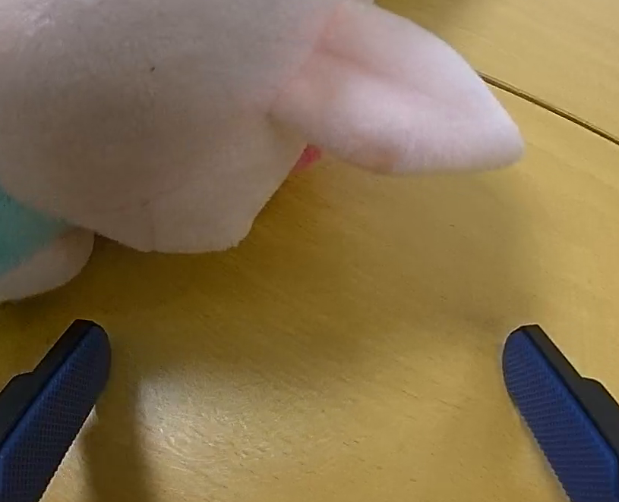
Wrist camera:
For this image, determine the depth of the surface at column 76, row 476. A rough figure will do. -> About 4 in from the camera.
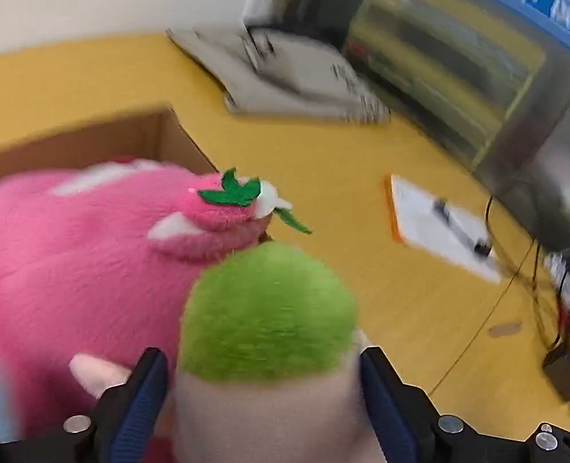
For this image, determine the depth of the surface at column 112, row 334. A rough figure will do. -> About 4 in from the camera.
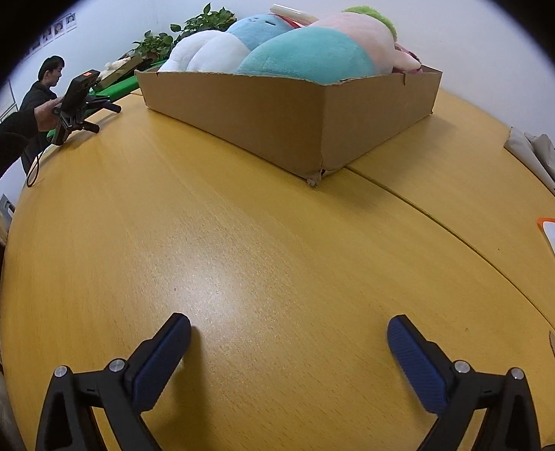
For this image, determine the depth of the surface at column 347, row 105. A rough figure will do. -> About 6 in from the camera.
